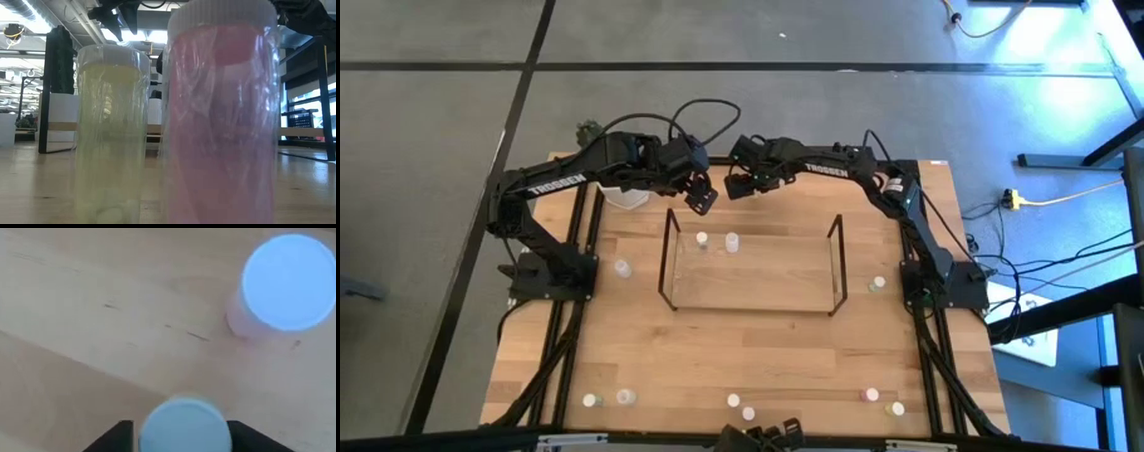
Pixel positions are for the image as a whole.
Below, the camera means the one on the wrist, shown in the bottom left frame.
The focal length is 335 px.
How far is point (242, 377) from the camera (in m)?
0.152
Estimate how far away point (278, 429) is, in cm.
15.1
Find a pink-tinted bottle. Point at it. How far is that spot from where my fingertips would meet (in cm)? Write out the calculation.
Where the fingertips would meet: at (187, 430), depth ≈ 10.9 cm
Pink-tinted bottle: at (286, 286), depth ≈ 9.1 cm
Ahead = object depth - fingertip depth = 9.1 - 10.9 = -1.8 cm
Right of the fingertips ≈ 2.5 cm
Down from the fingertips ≈ -4.2 cm
Distance = √(ahead² + right² + down²) = √((-1.8)² + 2.5² + (-4.2)²) = 5.2 cm
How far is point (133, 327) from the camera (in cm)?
15.8
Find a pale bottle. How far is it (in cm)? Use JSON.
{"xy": [183, 444], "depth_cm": 9.6}
